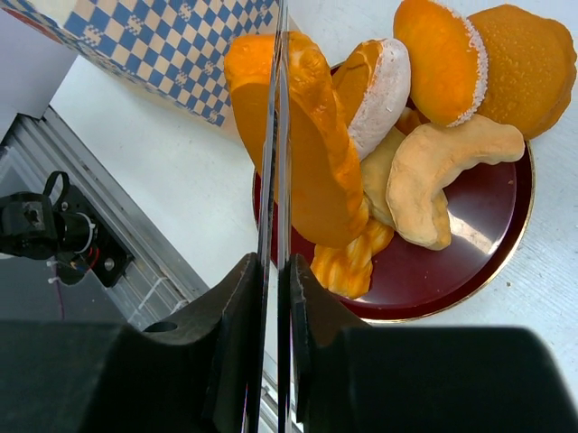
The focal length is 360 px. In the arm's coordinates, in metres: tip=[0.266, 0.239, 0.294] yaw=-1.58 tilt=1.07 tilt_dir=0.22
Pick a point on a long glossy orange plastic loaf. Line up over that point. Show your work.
Long glossy orange plastic loaf: at (316, 153)
Going straight down, the gripper lands at: (377, 268)
Error right in the image ≈ -0.006 m
Error up in the image ≈ 0.070 m
Image right, in the arm's axes = (cos(yaw), sin(yaw)) = (cos(-1.58), sin(-1.58)) = (-0.009, -1.000)
Image up, in the arm's axes = (-sin(yaw), cos(yaw)) = (1.000, -0.009)
Move = error right × image right + error up × image up = -0.006 × (-0.009, -1.000) + 0.070 × (1.000, -0.009) = (0.070, 0.005) m
Target = tip + move = (0.266, 0.239) + (0.070, 0.005) = (0.336, 0.244) m
Length of the move = √(0.070² + 0.005²) = 0.070 m
Already lined up (within 0.02 m)? 0.070 ≥ 0.02, so no
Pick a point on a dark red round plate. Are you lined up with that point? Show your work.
Dark red round plate: at (470, 262)
Going straight down, the gripper lands at: (377, 268)
Error right in the image ≈ 0.096 m
Error up in the image ≈ 0.007 m
Image right, in the arm's axes = (cos(yaw), sin(yaw)) = (cos(-1.58), sin(-1.58)) = (-0.009, -1.000)
Image up, in the arm's axes = (-sin(yaw), cos(yaw)) = (1.000, -0.009)
Move = error right × image right + error up × image up = 0.096 × (-0.009, -1.000) + 0.007 × (1.000, -0.009) = (0.006, -0.096) m
Target = tip + move = (0.266, 0.239) + (0.006, -0.096) = (0.272, 0.143) m
Length of the move = √(0.006² + (-0.096)²) = 0.096 m
Lined up (within 0.02 m)? 0.096 ≥ 0.02, so no
